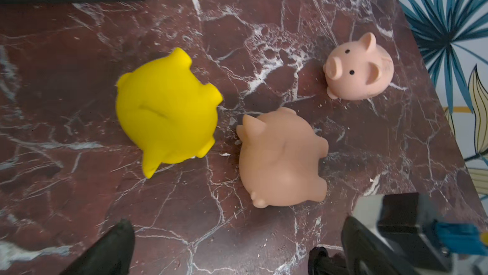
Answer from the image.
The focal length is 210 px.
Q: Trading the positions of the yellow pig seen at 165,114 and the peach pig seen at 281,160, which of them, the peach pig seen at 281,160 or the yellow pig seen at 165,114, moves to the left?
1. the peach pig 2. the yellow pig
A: 1. the peach pig
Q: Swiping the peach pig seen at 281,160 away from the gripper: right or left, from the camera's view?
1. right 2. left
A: 1. right
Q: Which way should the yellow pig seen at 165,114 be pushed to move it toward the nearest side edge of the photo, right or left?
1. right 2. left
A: 2. left
